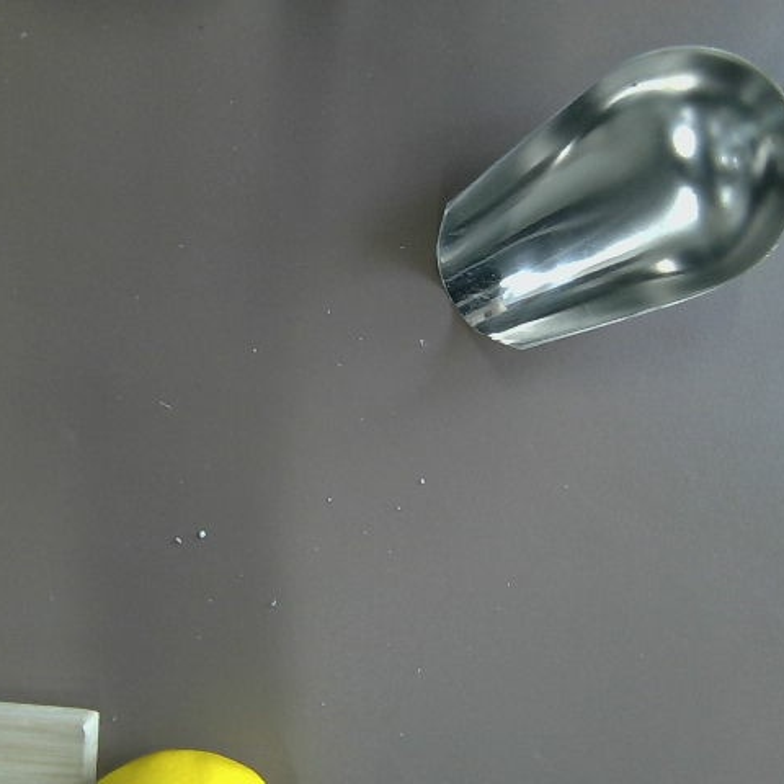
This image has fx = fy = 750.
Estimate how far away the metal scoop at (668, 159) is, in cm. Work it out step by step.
Actual size ~ 9.7 cm
Endpoints: (606, 76), (748, 266)
Size in the image = sqrt((748 - 606)**2 + (266 - 76)**2) = 237 px
Distance from the camera = focal length * actual size / size in the image = 750 * 9.7 / 237 = 30.7 cm
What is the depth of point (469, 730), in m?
0.35
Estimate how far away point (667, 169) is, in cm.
31.0
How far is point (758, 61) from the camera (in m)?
0.34
